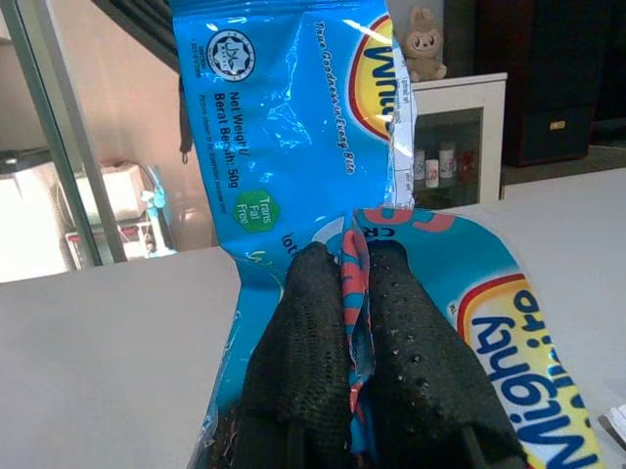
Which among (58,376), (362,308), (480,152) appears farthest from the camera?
(480,152)

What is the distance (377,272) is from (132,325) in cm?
36.8

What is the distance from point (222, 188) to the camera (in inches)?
4.48

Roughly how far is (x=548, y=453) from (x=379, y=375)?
0.039 m

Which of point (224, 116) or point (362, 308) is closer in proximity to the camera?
point (362, 308)

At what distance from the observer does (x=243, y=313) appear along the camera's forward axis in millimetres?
110

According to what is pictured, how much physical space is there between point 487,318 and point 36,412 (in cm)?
33.1

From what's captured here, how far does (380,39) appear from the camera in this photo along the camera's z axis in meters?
0.120

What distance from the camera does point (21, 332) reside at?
397 mm

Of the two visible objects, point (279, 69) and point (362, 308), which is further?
point (279, 69)

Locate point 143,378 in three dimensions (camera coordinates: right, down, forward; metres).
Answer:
(-0.133, 0.112, 0.311)

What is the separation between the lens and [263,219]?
11.6 centimetres

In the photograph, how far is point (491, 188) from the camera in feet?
3.582

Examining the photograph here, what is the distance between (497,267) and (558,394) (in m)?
0.027

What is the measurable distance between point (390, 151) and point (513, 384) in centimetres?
6.6

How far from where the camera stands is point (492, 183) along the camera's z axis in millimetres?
1088

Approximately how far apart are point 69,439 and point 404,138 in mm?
286

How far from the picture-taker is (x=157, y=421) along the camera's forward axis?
26.8 centimetres

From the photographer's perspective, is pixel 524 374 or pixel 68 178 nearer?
pixel 524 374

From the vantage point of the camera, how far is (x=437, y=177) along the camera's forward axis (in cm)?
110.8

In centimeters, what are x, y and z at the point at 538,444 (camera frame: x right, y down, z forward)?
(4.1, 3.8, 7.2)

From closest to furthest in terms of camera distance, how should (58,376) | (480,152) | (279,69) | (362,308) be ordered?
1. (362,308)
2. (279,69)
3. (58,376)
4. (480,152)

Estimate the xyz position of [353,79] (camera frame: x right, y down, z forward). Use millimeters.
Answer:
(11, -44, 114)
